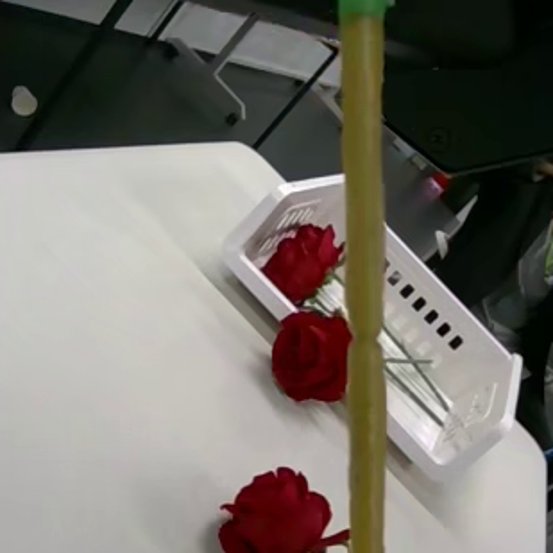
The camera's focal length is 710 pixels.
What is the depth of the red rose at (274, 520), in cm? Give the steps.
Real span ≈ 7.9 cm
Endpoints: (223, 544), (324, 499)
Apparent span = √((324 − 223)² + (544 − 499)²) = 111 px
Distance = focal length × real span / apparent span = 710 × 7.9 / 111 = 50.5 cm
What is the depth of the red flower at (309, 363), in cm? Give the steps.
Real span ≈ 8.9 cm
Endpoints: (306, 400), (315, 313)
Apparent span = √((315 − 306)² + (400 − 313)²) = 87 px
Distance = focal length × real span / apparent span = 710 × 8.9 / 87 = 72.6 cm
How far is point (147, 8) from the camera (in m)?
3.308
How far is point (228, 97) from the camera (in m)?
3.598
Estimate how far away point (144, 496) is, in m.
0.490
